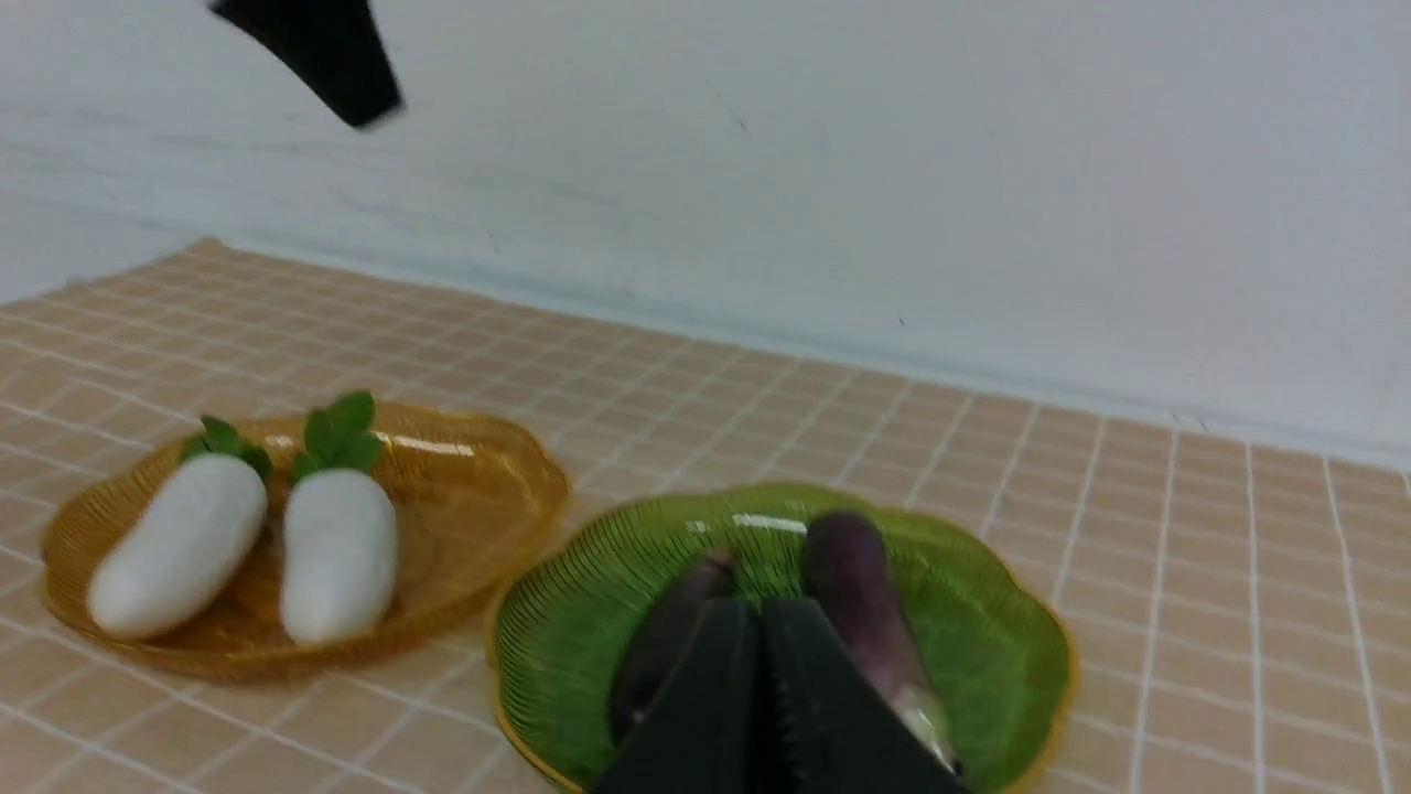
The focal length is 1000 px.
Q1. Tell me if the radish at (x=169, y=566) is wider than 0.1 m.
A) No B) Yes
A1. A

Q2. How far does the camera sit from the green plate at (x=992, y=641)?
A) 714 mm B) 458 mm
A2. B

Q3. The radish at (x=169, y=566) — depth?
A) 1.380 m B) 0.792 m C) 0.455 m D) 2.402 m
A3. C

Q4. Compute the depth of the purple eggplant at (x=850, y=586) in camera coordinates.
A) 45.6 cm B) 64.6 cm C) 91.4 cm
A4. A

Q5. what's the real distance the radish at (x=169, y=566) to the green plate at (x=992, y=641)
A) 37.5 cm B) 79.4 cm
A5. A

